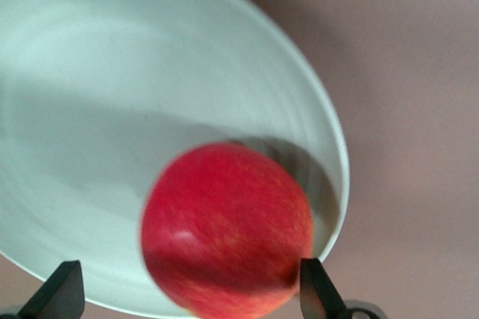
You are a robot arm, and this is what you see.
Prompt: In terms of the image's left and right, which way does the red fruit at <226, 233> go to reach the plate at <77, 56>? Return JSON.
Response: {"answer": "left"}

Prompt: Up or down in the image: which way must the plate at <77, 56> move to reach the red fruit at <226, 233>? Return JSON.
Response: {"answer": "down"}

